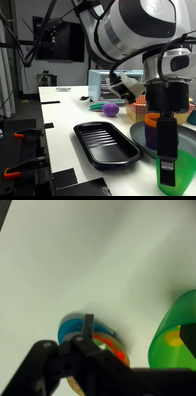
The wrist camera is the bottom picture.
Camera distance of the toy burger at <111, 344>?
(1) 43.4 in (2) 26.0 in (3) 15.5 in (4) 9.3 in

(4)

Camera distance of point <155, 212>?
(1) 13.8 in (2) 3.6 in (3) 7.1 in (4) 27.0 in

(3)

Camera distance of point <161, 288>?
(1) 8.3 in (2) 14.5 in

(1)

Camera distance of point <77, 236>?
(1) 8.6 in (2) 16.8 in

(1)

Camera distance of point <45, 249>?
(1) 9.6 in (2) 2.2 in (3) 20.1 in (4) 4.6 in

(1)

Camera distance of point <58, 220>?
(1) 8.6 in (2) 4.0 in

(1)

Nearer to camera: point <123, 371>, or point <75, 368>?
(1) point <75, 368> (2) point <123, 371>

(2)

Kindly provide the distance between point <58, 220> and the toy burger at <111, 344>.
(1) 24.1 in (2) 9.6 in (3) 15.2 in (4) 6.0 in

(4)

